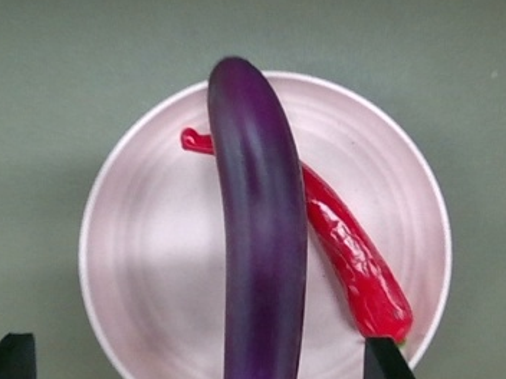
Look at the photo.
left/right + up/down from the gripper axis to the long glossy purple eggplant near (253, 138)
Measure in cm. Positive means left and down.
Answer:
[-1.8, -5.4]
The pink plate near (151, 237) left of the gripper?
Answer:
yes
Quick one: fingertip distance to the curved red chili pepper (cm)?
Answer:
15.2
